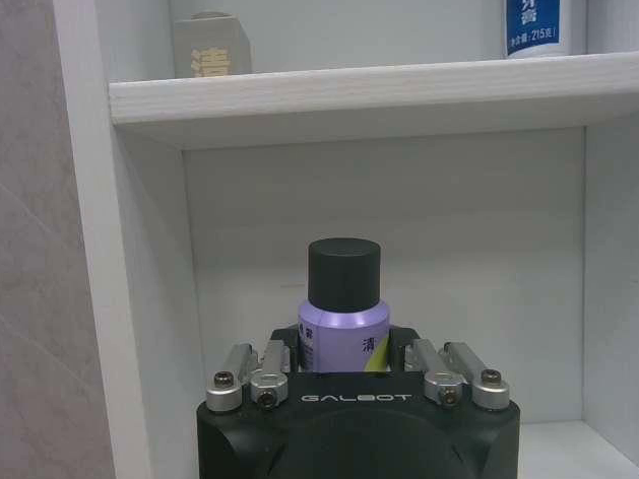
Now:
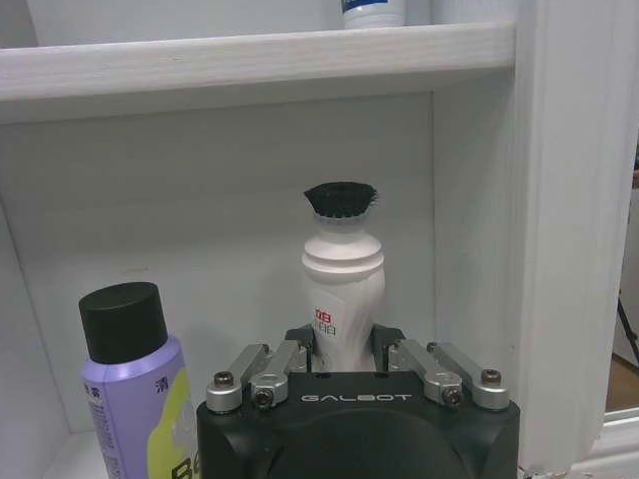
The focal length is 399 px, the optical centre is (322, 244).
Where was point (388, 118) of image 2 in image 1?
[545, 149]
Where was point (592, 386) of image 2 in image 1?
out of view
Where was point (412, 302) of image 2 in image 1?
[564, 334]
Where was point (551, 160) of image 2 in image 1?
out of view
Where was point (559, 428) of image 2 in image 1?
out of view
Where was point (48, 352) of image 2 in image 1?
[205, 358]
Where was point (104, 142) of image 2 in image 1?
[283, 164]
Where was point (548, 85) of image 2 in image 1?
out of view
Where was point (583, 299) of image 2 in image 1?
out of view
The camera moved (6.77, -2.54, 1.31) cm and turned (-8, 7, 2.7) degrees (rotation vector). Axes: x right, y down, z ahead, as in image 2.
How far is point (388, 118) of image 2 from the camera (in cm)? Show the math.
Match in image 1: (545, 149)
Lens distortion: small
Without the rotation = (545, 149) rotated by (8, -7, -2.7) degrees = (487, 86)
Parallax in x = 487 - 388 = 99 px
Pixels from centre = 487 - 322 = 165 px
Depth = (focal length × move right - pixels from centre × move ahead) / parallax = (399 × 6.77 - 165 × 1.31) / 99 = (2701.23 - 216.15) / 99 = 2485.08 / 99 = 25.1 cm
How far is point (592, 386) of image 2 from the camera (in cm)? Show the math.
Match in image 1: out of view, so can't triangulate
Estimated depth ≈ 17.3 cm
